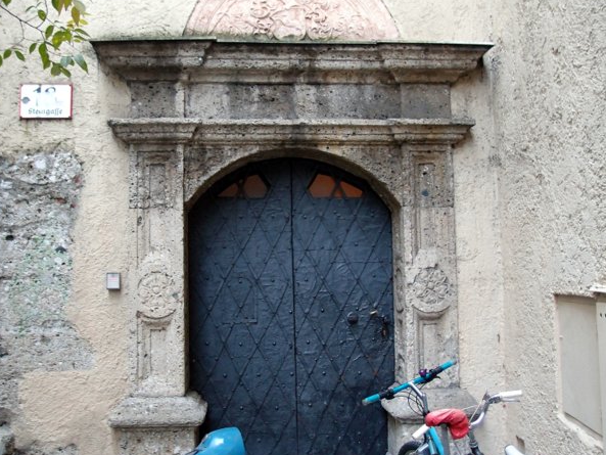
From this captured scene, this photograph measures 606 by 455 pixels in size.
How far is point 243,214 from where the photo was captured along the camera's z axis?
12.2 feet

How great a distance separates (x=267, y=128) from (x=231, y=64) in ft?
1.49

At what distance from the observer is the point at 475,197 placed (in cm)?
363

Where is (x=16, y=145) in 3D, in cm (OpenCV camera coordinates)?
(-176, -50, 344)

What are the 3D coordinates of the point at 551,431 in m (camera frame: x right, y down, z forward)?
(1.30, 1.07, 2.94)

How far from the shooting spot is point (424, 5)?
3.71m

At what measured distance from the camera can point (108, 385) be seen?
11.1 feet

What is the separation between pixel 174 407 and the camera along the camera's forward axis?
3.31 metres

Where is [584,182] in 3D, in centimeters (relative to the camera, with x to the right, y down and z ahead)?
(129, -21, 259)

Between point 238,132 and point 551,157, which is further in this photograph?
point 238,132

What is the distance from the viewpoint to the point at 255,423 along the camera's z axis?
3.63 metres

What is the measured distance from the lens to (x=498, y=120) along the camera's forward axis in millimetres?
3579

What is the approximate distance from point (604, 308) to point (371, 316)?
5.19 feet

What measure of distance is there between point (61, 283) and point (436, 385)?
239cm

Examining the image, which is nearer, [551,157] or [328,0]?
[551,157]

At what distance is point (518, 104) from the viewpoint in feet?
10.8

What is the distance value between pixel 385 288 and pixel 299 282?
58 cm

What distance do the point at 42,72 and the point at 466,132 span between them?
2688mm

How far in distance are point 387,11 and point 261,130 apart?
46.1 inches

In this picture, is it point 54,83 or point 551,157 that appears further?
point 54,83

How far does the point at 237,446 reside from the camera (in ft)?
8.16
